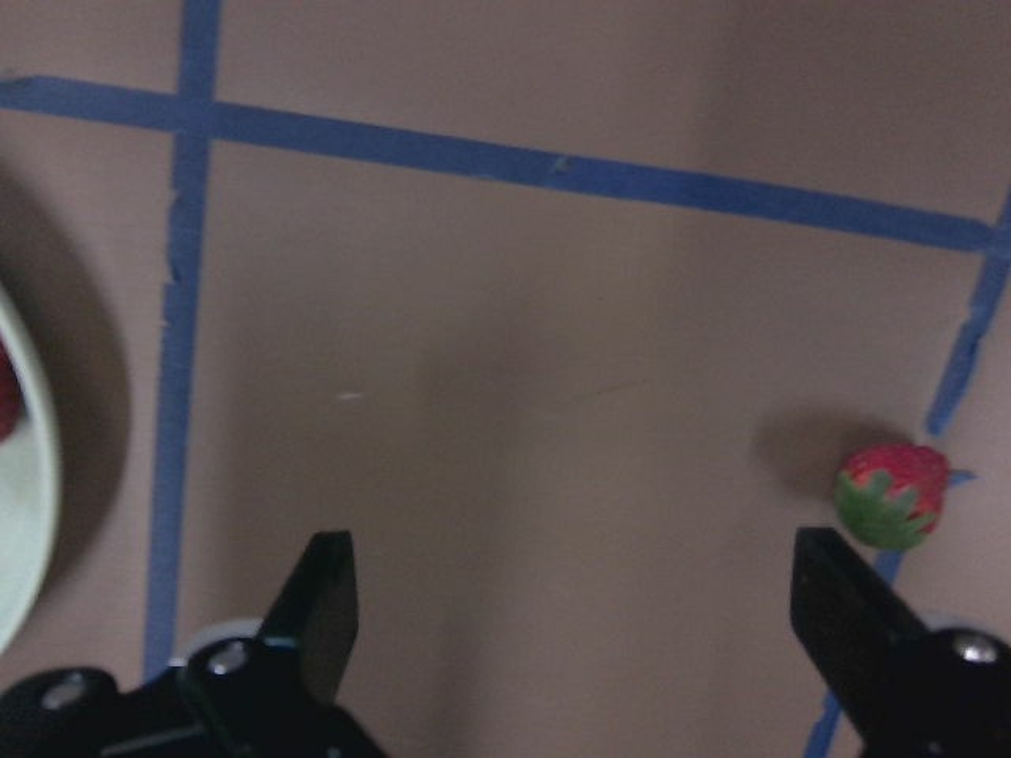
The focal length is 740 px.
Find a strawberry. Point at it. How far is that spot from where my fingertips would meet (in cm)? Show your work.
Where the fingertips would meet: at (571, 555), depth: about 15.9 cm
Strawberry: at (890, 488), depth: about 21.7 cm
Forward = object depth - fingertip depth = 21.7 - 15.9 = 5.8 cm
Right of the fingertips: about 9.8 cm
Down from the fingertips: about -0.5 cm
Straight-line distance = sqrt(forward^2 + right^2 + down^2) = sqrt(5.8^2 + 9.8^2 + (-0.5)^2) = 11.4 cm
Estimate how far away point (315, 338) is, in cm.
21.6
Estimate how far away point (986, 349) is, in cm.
23.3
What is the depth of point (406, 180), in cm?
20.4
